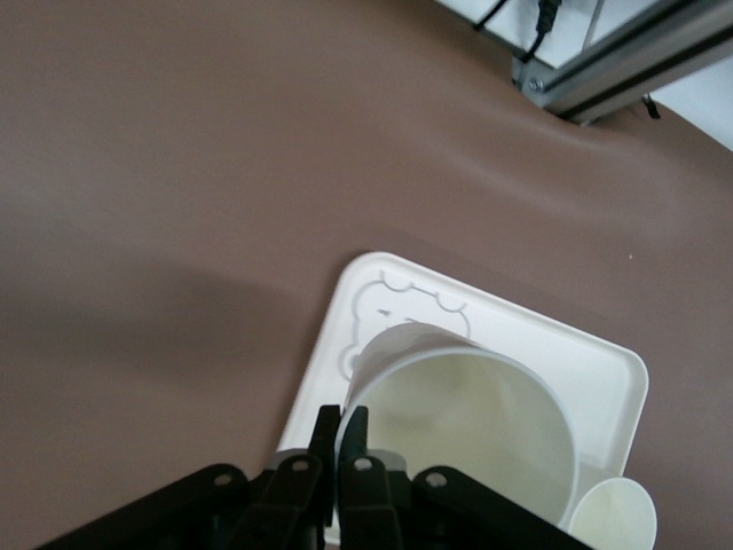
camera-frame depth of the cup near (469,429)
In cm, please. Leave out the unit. 19.5
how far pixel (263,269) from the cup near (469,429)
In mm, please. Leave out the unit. 194
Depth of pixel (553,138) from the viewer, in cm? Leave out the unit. 39.2
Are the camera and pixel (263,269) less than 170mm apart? no
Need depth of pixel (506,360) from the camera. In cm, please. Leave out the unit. 15.1
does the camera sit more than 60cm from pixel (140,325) no
